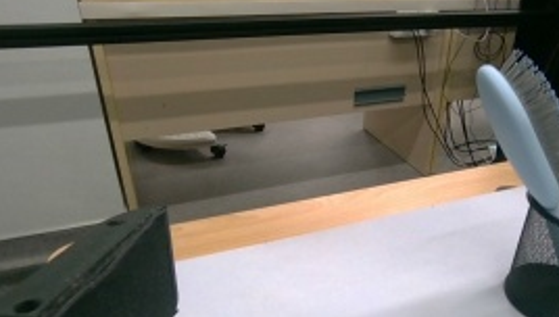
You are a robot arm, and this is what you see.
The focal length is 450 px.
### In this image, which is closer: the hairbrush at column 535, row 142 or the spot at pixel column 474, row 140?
hairbrush at column 535, row 142

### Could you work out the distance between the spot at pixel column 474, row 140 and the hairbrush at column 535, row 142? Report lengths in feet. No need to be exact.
6

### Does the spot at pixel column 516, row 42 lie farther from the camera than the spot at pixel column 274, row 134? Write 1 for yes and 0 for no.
0

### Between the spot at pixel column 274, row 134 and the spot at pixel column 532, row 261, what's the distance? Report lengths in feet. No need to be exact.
7

